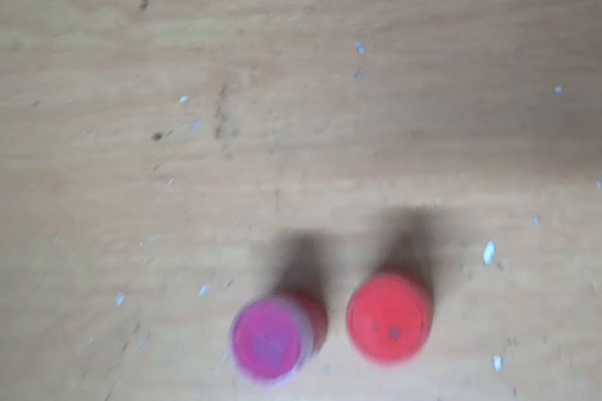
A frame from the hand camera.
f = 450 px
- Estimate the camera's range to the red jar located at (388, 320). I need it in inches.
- 6.8 inches
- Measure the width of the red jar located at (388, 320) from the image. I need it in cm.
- 3.2 centimetres
